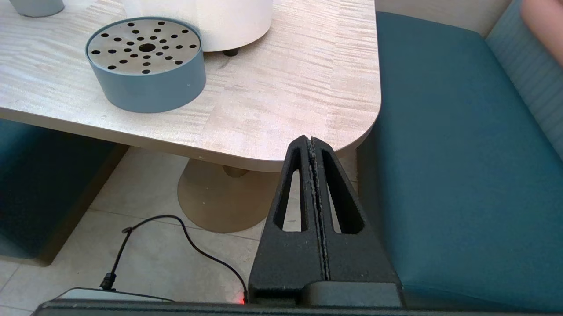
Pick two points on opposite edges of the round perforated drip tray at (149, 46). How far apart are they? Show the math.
Physical size ≈ 11.7 cm
Opposite edges: (87, 46), (199, 46)
Apparent size = 199 − 87 = 112 px
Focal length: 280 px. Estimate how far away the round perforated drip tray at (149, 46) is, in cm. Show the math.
Depth = focal length × physical size ÷ apparent size = 280 × 11.7 ÷ 112 = 29.2 cm
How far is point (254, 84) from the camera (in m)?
0.360
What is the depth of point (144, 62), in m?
0.289
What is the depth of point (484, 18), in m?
1.350
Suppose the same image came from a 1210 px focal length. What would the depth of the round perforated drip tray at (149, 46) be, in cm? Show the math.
Depth = focal length × physical size ÷ apparent size = 1210 × 11.7 ÷ 112 = 126.4 cm
